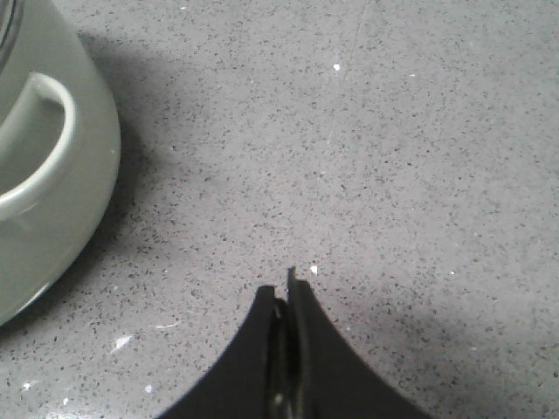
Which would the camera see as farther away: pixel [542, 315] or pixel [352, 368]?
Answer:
Pixel [542, 315]
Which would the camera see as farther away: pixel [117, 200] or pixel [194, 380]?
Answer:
Pixel [117, 200]
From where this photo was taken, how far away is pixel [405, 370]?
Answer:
24.2 centimeters
